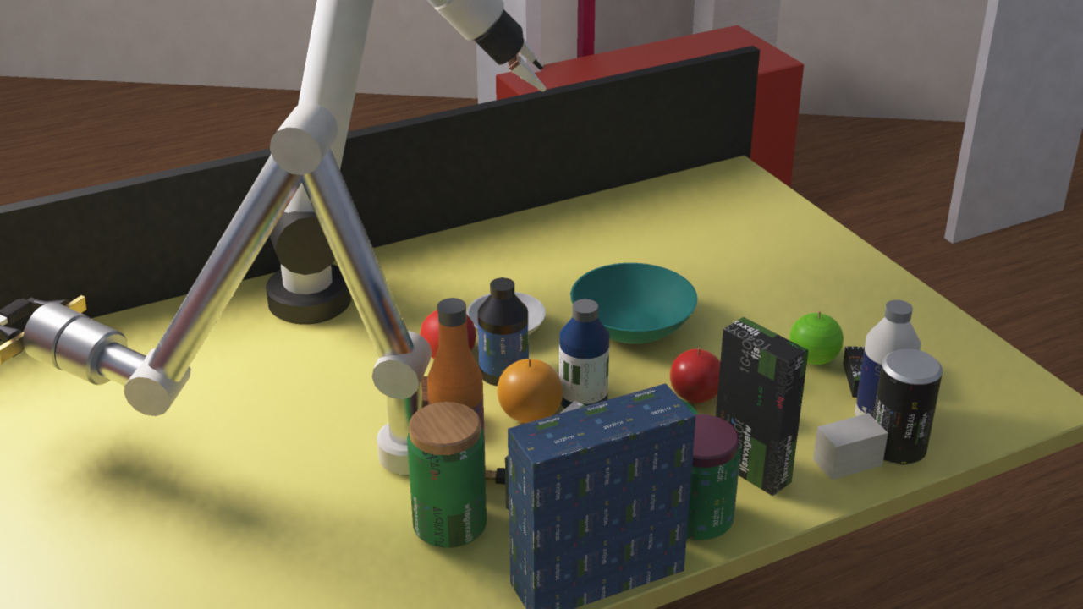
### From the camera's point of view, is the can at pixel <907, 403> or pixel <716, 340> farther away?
The farther one is pixel <716, 340>.

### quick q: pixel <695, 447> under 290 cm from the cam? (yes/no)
Yes.

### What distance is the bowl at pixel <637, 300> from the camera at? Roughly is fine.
The camera is 183 cm from the bowl at pixel <637, 300>.

